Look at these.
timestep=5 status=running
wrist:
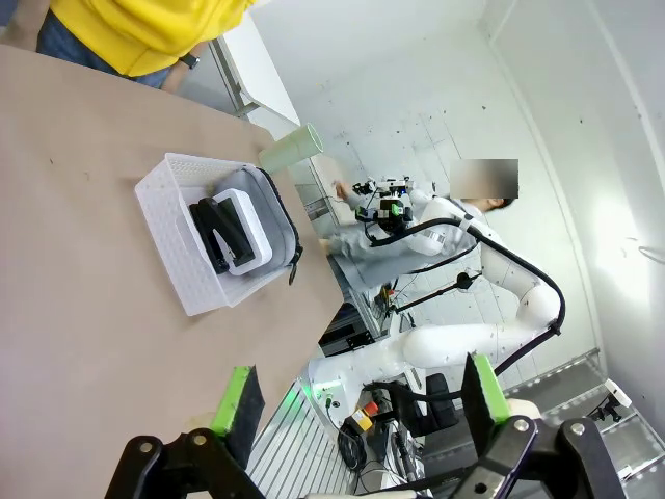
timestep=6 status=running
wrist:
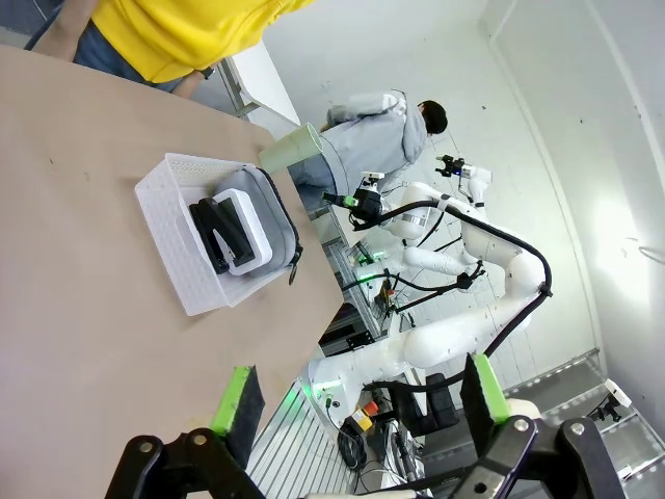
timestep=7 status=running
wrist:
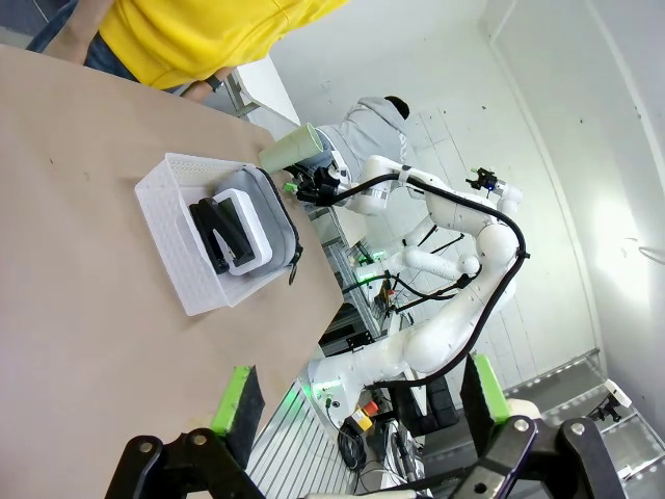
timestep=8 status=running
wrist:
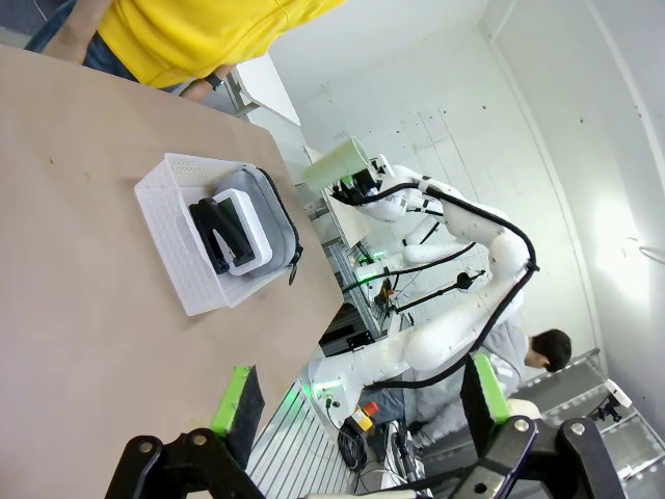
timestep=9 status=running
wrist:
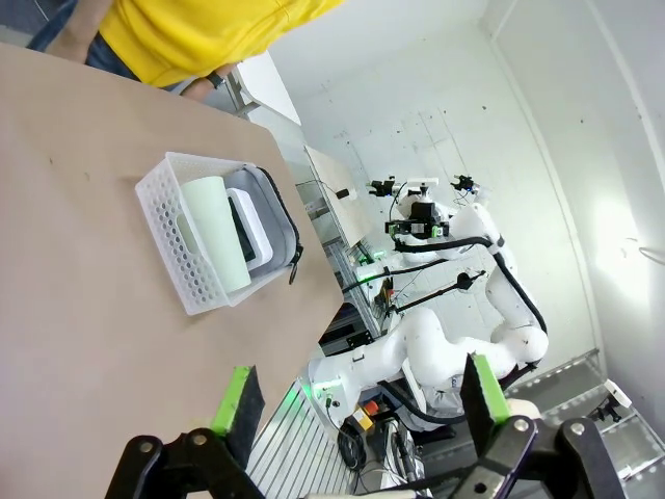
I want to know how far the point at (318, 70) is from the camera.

About 125.0in

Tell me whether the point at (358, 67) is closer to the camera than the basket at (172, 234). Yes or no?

No

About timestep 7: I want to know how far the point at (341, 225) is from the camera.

About 82.6in

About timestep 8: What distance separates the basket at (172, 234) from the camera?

About 17.9in

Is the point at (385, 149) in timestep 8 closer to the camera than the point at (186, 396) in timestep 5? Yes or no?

No

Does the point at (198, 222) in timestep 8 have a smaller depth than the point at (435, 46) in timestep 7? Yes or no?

Yes

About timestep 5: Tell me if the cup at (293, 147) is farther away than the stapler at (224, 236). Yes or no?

Yes

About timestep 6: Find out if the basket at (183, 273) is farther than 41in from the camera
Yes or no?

No

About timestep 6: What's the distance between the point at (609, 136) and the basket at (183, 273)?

About 108.1in

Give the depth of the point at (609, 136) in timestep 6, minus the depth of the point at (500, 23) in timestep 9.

-21.2in

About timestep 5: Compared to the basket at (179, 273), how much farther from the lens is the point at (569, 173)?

About 91.0in

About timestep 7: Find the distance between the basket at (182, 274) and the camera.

About 18.3in

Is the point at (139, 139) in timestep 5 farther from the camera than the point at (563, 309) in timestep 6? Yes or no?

No

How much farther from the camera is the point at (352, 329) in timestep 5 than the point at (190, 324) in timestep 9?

74.2in

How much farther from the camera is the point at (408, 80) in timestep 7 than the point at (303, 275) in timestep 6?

90.1in

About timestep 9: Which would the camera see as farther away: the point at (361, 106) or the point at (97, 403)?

The point at (361, 106)

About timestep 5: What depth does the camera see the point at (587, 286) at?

About 123.3in

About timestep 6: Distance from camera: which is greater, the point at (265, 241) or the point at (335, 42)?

The point at (335, 42)

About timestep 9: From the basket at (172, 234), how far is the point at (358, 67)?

About 133.9in

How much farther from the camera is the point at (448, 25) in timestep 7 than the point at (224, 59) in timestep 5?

67.0in

